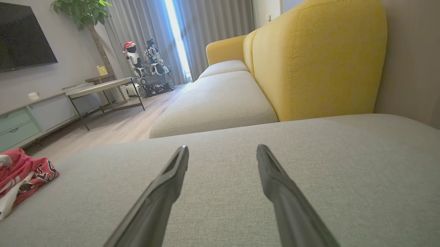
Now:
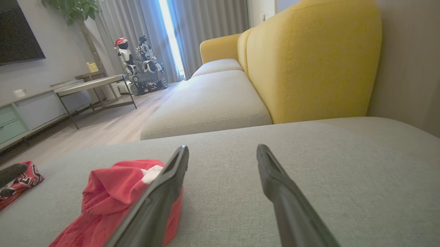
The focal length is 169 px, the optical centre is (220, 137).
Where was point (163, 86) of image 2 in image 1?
[170, 88]
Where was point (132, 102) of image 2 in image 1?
[141, 104]
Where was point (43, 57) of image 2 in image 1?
[55, 61]
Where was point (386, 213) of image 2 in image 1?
[389, 203]
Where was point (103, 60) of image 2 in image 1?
[113, 64]
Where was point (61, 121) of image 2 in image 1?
[72, 123]
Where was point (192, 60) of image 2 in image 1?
[198, 62]
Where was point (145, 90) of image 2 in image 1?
[153, 92]
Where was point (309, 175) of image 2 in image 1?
[313, 168]
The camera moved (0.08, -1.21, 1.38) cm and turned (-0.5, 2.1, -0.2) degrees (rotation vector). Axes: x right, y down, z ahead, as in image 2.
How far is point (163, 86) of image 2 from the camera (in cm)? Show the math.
Match in image 1: (170, 88)
Lens distortion: small
Without the rotation = (170, 88) rotated by (0.5, -2.1, 0.2) degrees = (163, 86)
Shift in x = 163 − 163 = 0 px, too small to triangulate
Depth by eye ≈ 334.3 cm
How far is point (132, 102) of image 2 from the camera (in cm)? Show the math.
Match in image 1: (141, 104)
Lens distortion: small
Without the rotation = (141, 104) rotated by (0.5, -2.1, 0.2) degrees = (133, 102)
Shift in x = 133 − 132 = 1 px, too small to triangulate
Depth by eye ≈ 239.8 cm
